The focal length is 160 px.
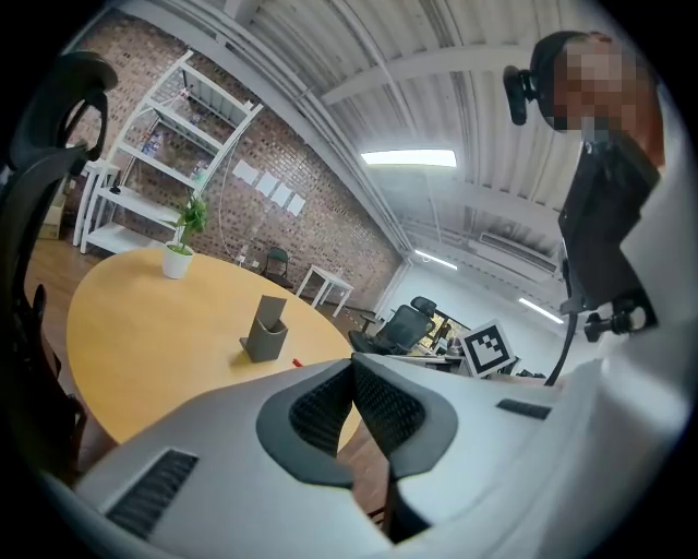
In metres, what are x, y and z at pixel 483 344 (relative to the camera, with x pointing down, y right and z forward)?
(0.088, 0.176, 0.174)

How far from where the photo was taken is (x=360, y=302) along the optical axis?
16.580 feet

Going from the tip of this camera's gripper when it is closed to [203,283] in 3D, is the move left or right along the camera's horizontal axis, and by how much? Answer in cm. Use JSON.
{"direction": "left", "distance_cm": 56.1}

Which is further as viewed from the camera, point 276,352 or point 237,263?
point 237,263

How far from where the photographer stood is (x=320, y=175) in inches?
94.99

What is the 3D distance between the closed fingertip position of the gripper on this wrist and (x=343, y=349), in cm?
65.3

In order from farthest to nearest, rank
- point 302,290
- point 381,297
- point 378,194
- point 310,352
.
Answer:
point 381,297, point 302,290, point 378,194, point 310,352

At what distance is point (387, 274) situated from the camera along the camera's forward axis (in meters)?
5.530

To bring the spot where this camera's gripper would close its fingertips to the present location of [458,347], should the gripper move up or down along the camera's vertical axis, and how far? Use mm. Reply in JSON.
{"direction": "down", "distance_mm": 52}

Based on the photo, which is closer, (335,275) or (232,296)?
(232,296)

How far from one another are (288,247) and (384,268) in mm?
3304

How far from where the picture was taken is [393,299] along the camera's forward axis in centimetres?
528.3

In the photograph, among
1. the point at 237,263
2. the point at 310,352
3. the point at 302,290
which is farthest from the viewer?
the point at 302,290

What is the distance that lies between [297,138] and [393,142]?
54.10 inches

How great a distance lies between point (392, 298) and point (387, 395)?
545.6cm

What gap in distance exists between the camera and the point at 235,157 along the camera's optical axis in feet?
4.926

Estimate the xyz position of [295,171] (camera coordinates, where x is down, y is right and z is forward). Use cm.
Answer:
(-155.9, -81.1, 211.4)

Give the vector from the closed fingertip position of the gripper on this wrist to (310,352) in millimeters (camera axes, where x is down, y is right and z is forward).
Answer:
(211, -150, 440)

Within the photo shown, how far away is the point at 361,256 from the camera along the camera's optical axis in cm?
407.5

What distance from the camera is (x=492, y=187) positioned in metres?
1.619

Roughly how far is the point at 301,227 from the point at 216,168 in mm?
1507

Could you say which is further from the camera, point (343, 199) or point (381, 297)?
point (381, 297)

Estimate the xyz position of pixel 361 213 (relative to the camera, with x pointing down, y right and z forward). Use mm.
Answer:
(-1406, 246, 3447)

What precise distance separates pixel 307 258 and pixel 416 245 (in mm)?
3499

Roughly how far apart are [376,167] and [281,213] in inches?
72.71

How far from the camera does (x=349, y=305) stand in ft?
15.350

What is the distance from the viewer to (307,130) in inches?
73.90
